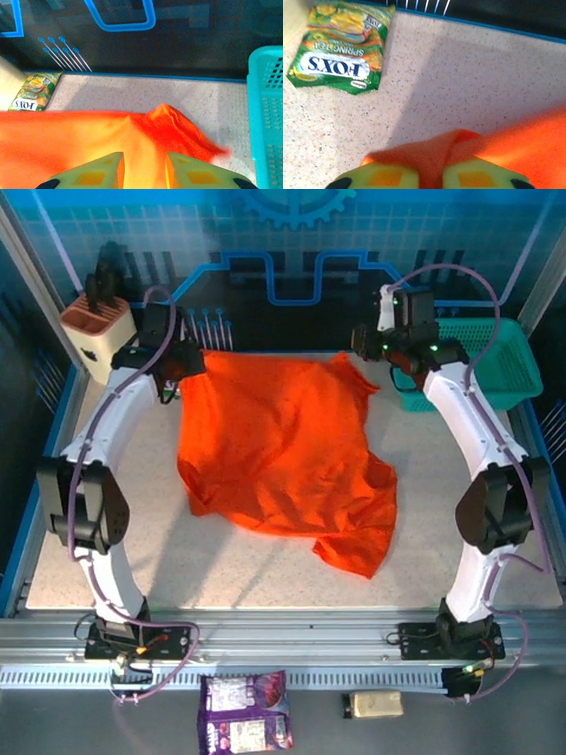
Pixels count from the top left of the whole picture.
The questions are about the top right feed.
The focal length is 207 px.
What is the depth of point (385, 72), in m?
0.34
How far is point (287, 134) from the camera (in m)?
0.28
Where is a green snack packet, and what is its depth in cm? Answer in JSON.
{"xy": [337, 55], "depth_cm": 30.7}
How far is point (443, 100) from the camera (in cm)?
33.7
